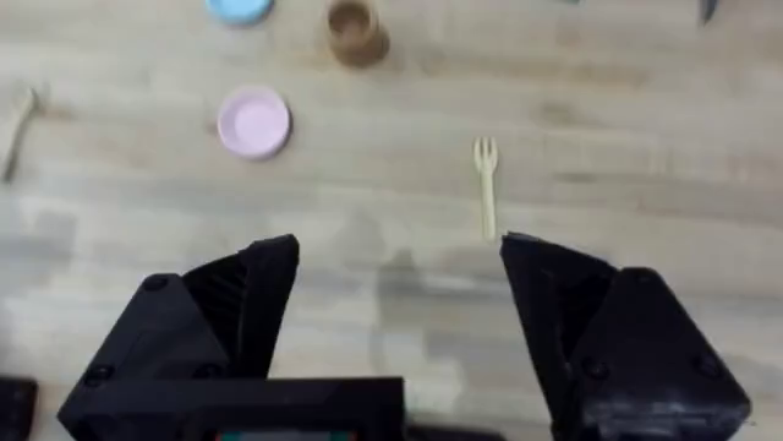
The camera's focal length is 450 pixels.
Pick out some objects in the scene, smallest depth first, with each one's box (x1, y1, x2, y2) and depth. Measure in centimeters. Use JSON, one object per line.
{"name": "brown cup", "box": [327, 0, 389, 67], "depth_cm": 45.3}
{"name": "beige spoon", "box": [473, 137, 499, 241], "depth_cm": 48.8}
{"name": "pink bowl", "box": [218, 88, 291, 159], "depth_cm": 49.8}

